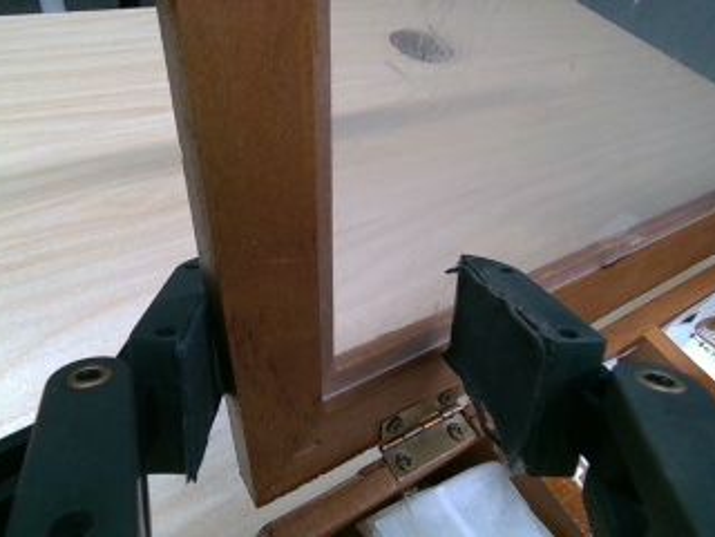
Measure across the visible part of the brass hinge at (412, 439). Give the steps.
Physical span ~ 2.0 cm
Opposite edges: (382, 454), (463, 416)
Apparent span = sqrt((463 - 382)**2 + (454 - 416)**2) = 89 px
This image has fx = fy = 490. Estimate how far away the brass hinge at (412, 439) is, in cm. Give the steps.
Distance = focal length * physical span / apparent span = 490 * 2.0 / 89 = 11.0 cm
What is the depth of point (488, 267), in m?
0.093
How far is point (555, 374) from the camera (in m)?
0.071
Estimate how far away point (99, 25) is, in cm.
29.8
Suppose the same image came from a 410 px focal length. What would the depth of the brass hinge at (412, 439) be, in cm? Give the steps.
Distance = focal length * physical span / apparent span = 410 * 2.0 / 89 = 9.2 cm
